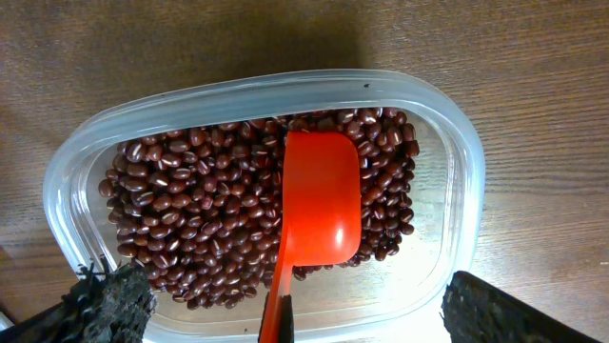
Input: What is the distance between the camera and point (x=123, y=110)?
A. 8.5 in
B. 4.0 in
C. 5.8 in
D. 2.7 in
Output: B. 4.0 in
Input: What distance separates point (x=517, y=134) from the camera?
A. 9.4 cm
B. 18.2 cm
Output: B. 18.2 cm
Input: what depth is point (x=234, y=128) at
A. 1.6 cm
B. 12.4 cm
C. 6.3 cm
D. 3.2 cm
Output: B. 12.4 cm
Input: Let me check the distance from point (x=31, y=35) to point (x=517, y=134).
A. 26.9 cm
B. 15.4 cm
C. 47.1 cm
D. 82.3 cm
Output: A. 26.9 cm
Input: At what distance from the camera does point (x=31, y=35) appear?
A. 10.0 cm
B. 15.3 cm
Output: B. 15.3 cm
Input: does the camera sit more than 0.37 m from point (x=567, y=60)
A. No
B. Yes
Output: A. No
